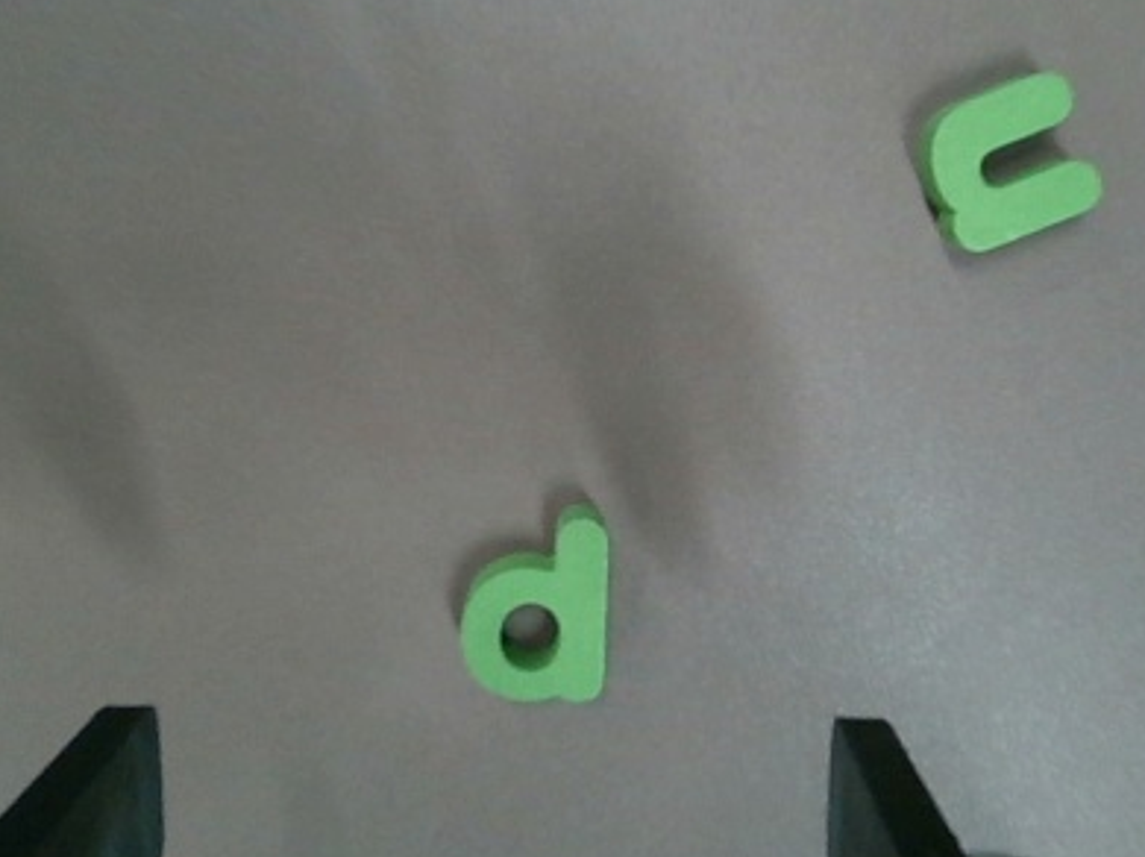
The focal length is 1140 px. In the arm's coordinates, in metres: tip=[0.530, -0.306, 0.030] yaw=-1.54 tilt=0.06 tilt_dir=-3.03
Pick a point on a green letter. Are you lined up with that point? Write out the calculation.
Green letter: pixel (565, 585)
Going straight down, the gripper lands at: (510, 668)
Error right in the image ~ 0.010 m
Error up in the image ~ 0.016 m
Image right, in the arm's axes = (cos(yaw), sin(yaw)) = (cos(-1.54), sin(-1.54)) = (0.031, -1.000)
Image up, in the arm's axes = (-sin(yaw), cos(yaw)) = (1.000, 0.031)
Move = error right * image right + error up * image up = 0.010 * (0.031, -1.000) + 0.016 * (1.000, 0.031) = (0.016, -0.010) m
Target = tip + move = (0.530, -0.306) + (0.016, -0.010) = (0.546, -0.316) m
Distance to move = sqrt(0.016**2 + (-0.010)**2) = 0.019 m
Lined up (within 0.02 m)? 0.019 < 0.02, so yes
